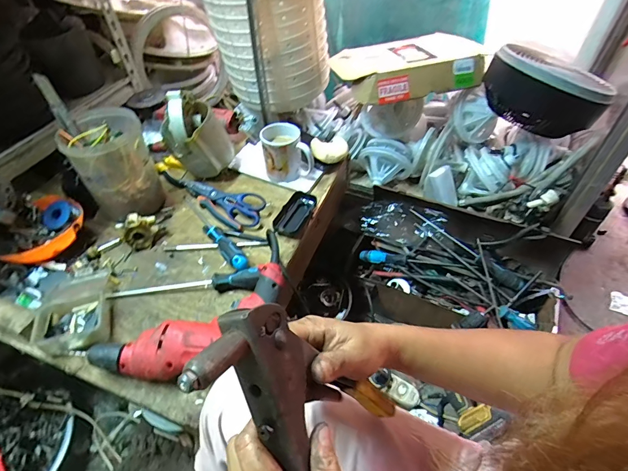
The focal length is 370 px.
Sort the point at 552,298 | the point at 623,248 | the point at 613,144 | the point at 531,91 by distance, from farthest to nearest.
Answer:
the point at 623,248, the point at 552,298, the point at 531,91, the point at 613,144

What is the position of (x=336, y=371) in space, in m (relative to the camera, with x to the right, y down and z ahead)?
(0.017, 0.102, 0.277)

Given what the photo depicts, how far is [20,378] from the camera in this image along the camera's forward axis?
81.3 centimetres

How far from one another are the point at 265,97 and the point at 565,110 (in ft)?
2.188

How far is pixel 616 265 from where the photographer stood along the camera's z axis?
1.069 m

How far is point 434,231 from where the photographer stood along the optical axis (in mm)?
909

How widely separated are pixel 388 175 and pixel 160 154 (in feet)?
1.863

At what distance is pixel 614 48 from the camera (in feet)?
2.915

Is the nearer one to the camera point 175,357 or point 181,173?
point 175,357

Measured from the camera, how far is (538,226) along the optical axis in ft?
2.607

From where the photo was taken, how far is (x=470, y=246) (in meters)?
0.893

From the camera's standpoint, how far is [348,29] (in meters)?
1.254

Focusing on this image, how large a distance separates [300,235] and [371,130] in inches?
18.39

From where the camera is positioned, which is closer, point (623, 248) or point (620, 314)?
point (620, 314)

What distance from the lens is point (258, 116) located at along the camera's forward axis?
3.469 ft

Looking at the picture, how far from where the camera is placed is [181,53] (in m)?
1.004

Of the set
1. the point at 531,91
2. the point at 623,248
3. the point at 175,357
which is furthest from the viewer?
the point at 623,248

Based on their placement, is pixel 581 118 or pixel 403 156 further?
pixel 403 156

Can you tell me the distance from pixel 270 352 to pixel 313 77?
871mm

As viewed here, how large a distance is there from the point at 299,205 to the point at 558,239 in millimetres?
559

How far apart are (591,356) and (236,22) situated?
873 mm

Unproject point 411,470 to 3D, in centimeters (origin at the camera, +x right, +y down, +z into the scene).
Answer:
(10.3, 24.6, 38.7)

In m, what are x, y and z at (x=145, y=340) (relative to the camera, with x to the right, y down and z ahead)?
(-0.230, 0.143, 0.506)
